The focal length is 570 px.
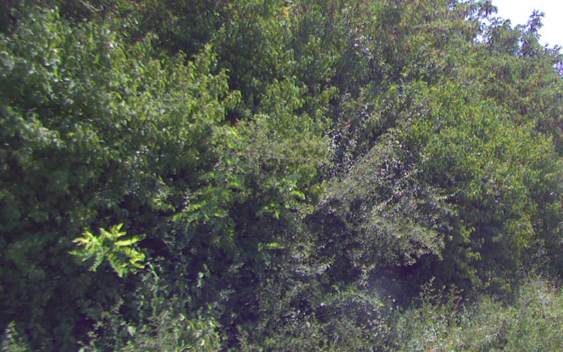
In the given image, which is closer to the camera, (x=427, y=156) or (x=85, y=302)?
(x=85, y=302)

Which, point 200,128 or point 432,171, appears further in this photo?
point 432,171

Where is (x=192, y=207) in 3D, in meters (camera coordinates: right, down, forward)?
(-0.84, 0.30, 5.72)

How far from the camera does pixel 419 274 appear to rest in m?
8.71

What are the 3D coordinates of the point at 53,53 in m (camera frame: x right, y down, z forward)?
(-2.16, -1.12, 5.99)

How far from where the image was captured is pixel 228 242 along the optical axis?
6108mm

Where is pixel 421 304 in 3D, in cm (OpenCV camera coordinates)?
(191, 168, 757)

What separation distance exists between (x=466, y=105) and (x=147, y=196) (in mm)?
5547

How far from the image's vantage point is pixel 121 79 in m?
5.83

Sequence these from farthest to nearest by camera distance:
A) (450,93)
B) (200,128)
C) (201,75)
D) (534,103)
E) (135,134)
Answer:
(534,103) → (450,93) → (201,75) → (200,128) → (135,134)

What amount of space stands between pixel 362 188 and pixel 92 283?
305cm

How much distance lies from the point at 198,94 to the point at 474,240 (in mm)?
4242

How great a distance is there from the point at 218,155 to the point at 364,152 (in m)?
2.12

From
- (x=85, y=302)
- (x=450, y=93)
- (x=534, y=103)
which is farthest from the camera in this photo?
(x=534, y=103)

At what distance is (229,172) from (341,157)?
2.20 meters

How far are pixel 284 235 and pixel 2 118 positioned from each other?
301 cm

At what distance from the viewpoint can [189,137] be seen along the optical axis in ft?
20.8

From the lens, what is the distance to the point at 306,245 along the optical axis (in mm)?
6525

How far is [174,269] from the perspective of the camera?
560 cm

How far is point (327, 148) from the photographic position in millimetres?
7364

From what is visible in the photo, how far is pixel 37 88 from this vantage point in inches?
214

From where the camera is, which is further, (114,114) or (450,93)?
(450,93)

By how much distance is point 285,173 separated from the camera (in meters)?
6.71
